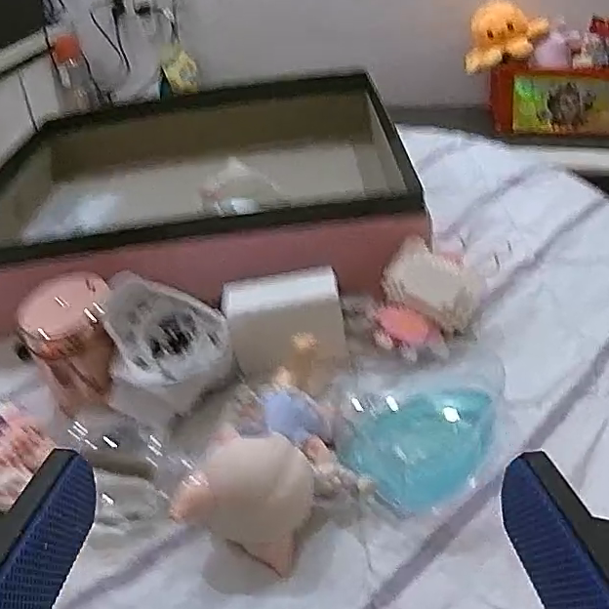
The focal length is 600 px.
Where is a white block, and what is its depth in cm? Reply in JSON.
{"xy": [265, 312], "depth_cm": 25.8}
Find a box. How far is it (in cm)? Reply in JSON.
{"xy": [531, 101], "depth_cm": 119.3}
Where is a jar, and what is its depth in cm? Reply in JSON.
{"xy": [64, 334], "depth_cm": 23.8}
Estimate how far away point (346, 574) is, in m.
0.184
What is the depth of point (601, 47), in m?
1.206
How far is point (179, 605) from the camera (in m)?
0.180
